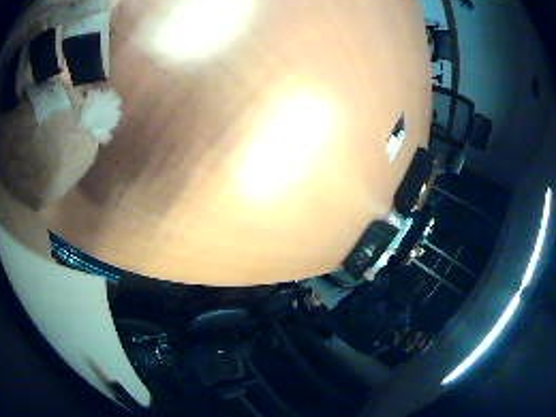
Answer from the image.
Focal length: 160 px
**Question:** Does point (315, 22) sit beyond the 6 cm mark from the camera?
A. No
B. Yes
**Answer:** B.

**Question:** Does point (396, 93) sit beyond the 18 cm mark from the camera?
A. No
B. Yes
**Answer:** B.

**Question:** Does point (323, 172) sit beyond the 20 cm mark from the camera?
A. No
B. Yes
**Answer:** B.

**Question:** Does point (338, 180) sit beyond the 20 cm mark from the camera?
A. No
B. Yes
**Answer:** B.

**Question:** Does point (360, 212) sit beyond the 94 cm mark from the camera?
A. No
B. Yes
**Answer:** A.

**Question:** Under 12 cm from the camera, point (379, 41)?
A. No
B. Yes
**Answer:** A.

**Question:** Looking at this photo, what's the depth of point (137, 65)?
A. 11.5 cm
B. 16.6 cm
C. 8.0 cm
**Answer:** C.

